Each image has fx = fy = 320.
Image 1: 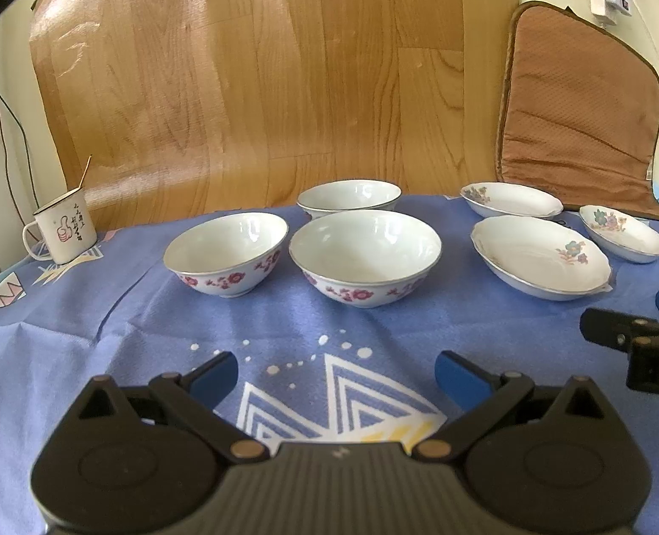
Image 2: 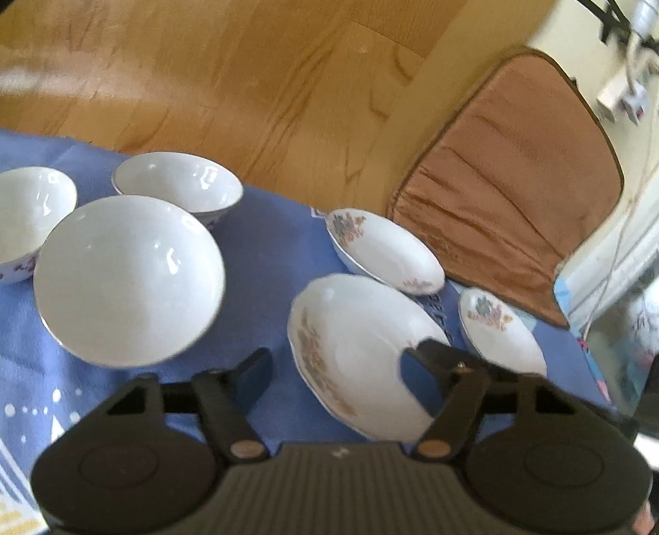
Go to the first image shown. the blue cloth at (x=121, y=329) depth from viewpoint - 18.3 centimeters
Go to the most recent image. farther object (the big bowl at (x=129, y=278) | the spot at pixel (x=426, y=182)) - The spot at pixel (x=426, y=182)
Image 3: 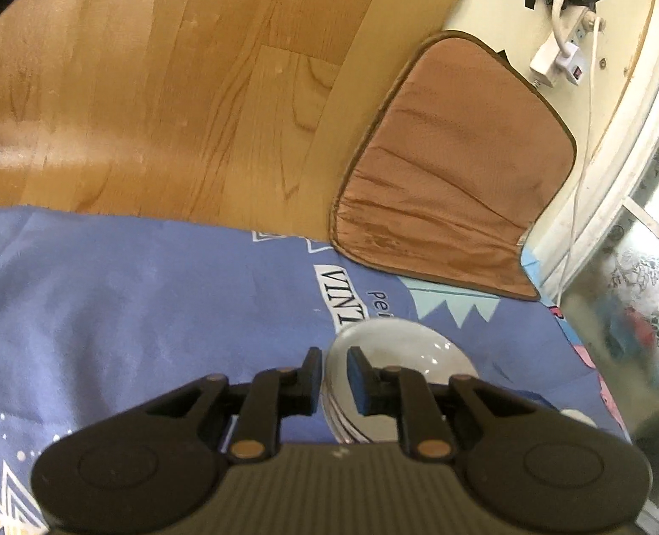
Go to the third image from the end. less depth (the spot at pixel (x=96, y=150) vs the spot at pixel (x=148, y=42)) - The spot at pixel (x=148, y=42)
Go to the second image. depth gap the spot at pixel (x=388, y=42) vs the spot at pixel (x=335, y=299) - 5.8 centimeters
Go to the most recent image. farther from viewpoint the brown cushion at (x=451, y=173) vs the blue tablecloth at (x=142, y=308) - The brown cushion
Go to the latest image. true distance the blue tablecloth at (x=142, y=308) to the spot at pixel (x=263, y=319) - 9.2 centimeters
